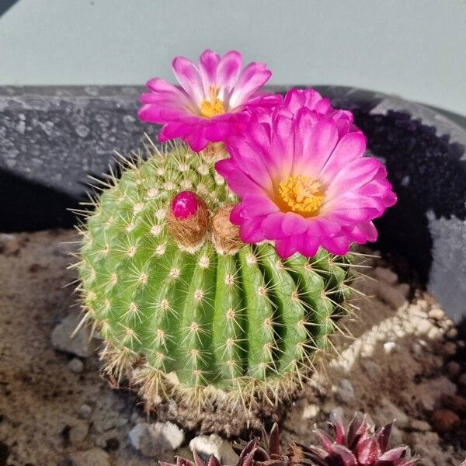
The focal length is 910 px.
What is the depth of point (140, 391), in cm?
27.9
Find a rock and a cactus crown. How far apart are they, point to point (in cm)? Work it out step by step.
Rock: pixel (155, 438), depth ≈ 27.1 cm
Cactus crown: pixel (199, 292), depth ≈ 23.0 cm
Gap in the image plane ≈ 4.8 cm
Depth gap = 27.1 - 23.0 = 4.1 cm
Distance = √(gap in the image plane² + depth gap²) = √(4.8² + 4.1²) = 6.3 cm
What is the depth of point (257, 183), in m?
0.216
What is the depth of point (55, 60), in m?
0.331
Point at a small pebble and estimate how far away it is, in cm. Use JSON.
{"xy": [207, 446], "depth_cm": 26.6}
